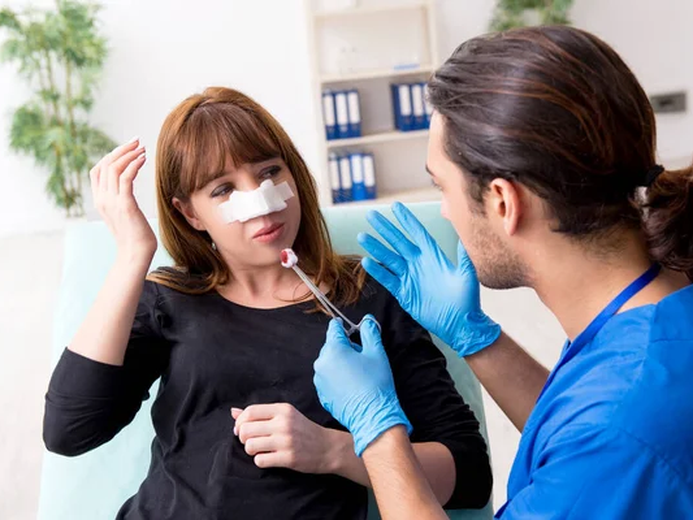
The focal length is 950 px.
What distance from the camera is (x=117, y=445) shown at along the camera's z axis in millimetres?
1668

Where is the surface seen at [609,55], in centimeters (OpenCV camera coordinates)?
(28, -22, 101)

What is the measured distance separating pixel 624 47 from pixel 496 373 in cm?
424

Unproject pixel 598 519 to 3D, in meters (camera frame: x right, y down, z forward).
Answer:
(0.26, 0.26, 0.95)

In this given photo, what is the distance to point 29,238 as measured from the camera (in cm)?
492

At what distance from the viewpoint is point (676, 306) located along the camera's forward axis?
100 cm

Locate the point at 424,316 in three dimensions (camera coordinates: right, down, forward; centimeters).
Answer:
(12, 9, 144)

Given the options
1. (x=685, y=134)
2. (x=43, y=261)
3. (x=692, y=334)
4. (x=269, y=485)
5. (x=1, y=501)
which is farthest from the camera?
(x=685, y=134)

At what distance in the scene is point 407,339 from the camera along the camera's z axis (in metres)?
1.47

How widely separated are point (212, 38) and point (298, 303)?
3633mm

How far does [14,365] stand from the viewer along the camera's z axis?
3.37 meters

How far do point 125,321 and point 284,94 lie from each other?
3725 millimetres

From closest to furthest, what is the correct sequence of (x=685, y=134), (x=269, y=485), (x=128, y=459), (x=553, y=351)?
(x=269, y=485) < (x=128, y=459) < (x=553, y=351) < (x=685, y=134)

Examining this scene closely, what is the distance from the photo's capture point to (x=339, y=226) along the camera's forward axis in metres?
1.80

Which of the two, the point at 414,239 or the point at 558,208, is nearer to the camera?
the point at 558,208

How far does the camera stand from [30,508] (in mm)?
2509

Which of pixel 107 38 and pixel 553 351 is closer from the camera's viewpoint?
pixel 553 351

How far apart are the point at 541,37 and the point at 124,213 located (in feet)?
2.30

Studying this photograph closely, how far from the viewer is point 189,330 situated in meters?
1.47

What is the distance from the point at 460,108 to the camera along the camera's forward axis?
1056mm

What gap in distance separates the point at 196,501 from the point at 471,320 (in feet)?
1.57

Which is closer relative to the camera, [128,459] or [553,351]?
[128,459]

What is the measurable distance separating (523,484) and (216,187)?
68 centimetres
